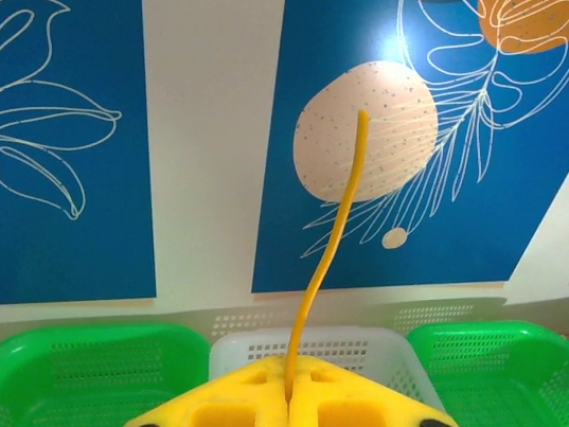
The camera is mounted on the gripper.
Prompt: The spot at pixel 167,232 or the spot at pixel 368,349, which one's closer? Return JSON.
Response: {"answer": "spot at pixel 167,232"}

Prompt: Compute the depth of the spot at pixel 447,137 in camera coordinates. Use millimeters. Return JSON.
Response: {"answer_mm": 491}

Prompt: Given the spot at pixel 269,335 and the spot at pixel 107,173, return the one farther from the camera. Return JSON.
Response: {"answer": "spot at pixel 269,335"}

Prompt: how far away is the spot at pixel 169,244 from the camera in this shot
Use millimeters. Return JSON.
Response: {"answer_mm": 495}

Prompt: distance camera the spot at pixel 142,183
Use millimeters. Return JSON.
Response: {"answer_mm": 446}

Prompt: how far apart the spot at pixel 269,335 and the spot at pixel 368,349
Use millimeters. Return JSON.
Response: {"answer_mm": 140}

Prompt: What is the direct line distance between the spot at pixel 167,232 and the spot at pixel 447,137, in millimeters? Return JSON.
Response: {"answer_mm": 346}

